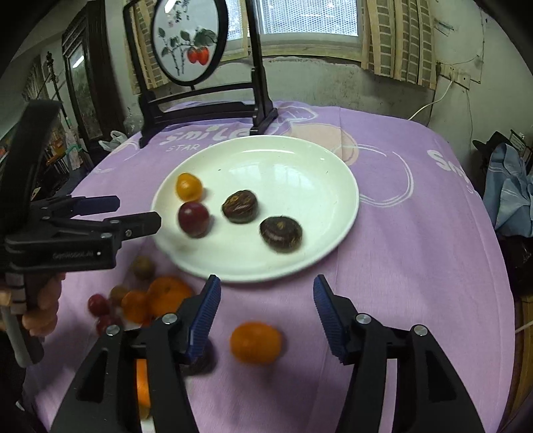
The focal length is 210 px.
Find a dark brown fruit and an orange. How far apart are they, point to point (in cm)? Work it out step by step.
Dark brown fruit: at (239, 208), depth ≈ 22.3 cm
Orange: at (254, 341), depth ≈ 13.1 cm
Offset across the image ≈ 10.5 cm
Depth offset = 22.3 − 13.1 = 9.2 cm
Straight-line distance = √(offset across the image² + depth offset²) = √(10.5² + 9.2²) = 14.0 cm
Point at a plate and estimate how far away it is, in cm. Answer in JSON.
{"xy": [296, 179], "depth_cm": 27.9}
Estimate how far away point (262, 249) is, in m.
0.21
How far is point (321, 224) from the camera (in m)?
0.22
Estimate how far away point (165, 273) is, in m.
0.21
